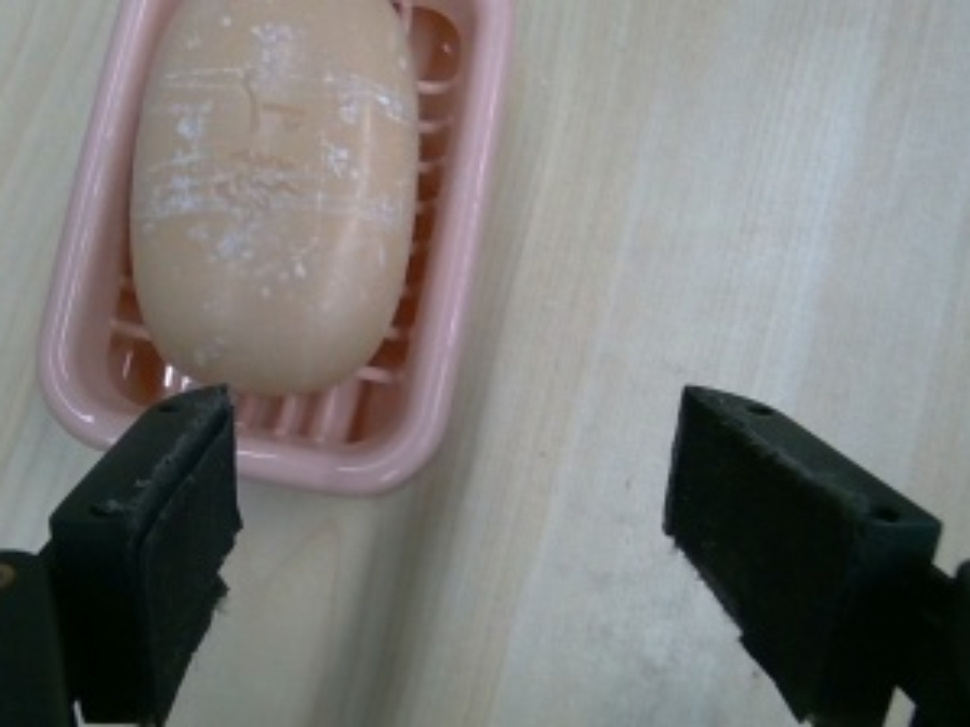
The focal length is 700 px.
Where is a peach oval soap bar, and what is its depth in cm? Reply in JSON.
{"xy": [274, 147], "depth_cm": 13.4}
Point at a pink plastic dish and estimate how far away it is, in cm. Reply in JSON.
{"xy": [322, 430], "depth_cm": 15.5}
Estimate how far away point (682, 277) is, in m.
0.17
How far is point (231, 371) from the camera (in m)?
0.14
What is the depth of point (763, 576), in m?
0.08
